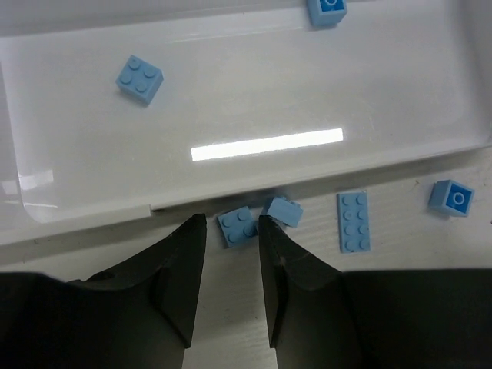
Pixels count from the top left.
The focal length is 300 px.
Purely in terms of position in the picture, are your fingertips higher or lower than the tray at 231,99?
lower
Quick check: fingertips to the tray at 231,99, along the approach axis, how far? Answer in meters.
0.052 m
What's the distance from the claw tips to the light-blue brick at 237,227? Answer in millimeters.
4 mm
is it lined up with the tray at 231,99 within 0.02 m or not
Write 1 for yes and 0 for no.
0
